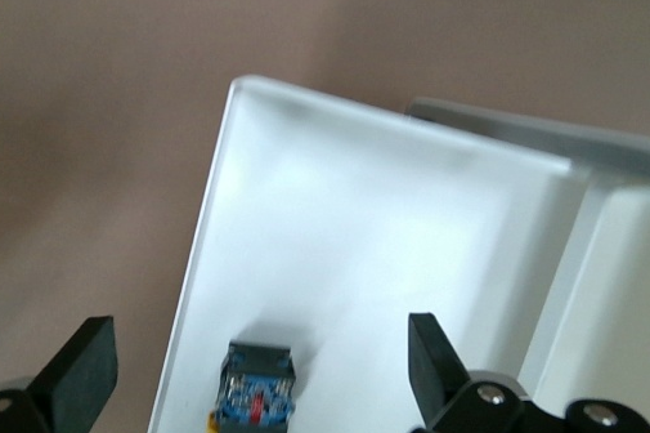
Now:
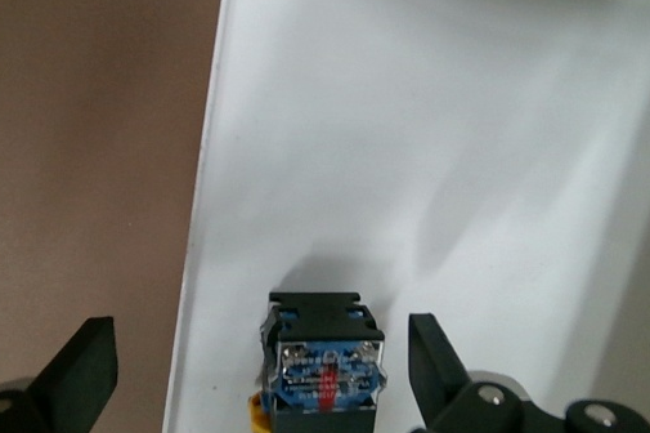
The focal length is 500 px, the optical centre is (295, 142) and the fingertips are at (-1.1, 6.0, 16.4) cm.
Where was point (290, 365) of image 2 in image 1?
[233, 389]
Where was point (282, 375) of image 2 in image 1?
[227, 396]
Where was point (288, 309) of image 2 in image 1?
[239, 353]
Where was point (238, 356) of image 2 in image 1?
[205, 383]
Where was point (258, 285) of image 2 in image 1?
[222, 335]
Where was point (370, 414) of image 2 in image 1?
[283, 429]
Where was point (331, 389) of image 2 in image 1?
[258, 409]
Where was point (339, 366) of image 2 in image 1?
[264, 393]
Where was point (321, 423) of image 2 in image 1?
[250, 432]
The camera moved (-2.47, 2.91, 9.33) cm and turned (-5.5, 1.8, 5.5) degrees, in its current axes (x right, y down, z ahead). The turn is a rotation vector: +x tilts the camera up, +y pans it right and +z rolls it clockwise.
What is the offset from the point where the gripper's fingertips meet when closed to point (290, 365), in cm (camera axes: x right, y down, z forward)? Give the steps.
Match in image 1: (233, 389)
Lens distortion: small
Without the rotation = (233, 389) rotated by (5.5, -1.8, -5.5) degrees = (241, 338)
Shift in x = 241 - 290 = -49 px
Pixels from centre = 241 - 295 = -54 px
Depth = (focal length * move right - pixels from centre * move ahead) / shift = (500 * (-2.47) - (-54) * 9.33) / (-49) = (-1235 - (-503.82)) / (-49) = -731.18 / (-49) = 14.9 cm
Right of the camera = (x - centre x) * depth / focal length = (290 - 295) * 14.9 / 500 = -0.1 cm
Down from the camera = (y - centre y) * depth / focal length = (365 - 142) * 14.9 / 500 = 6.6 cm
From the fingertips = (right, down, depth) - fingertips = (-0.1, 6.6, 14.9) - (-1.1, 6.0, 16.4) = (1.0, 0.6, -1.5) cm
Would the fingertips close on that exact spot? yes
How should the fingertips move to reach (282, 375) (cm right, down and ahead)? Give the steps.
Match in image 1: (227, 396)
Lens distortion: small
Without the rotation = (227, 396) rotated by (5.5, -1.8, -5.5) degrees = (236, 345)
Shift in x = 236 - 282 = -46 px
Pixels from centre = 236 - 295 = -59 px
Depth = (focal length * move right - pixels from centre * move ahead) / shift = (500 * (-2.47) - (-59) * 9.33) / (-46) = (-1235 - (-550.47)) / (-46) = -684.53 / (-46) = 14.9 cm
Right of the camera = (x - centre x) * depth / focal length = (282 - 295) * 14.9 / 500 = -0.4 cm
Down from the camera = (y - centre y) * depth / focal length = (375 - 142) * 14.9 / 500 = 6.9 cm
From the fingertips = (right, down, depth) - fingertips = (-0.4, 6.9, 14.9) - (-1.1, 6.0, 16.4) = (0.7, 0.9, -1.5) cm
Would the fingertips close on that exact spot? yes
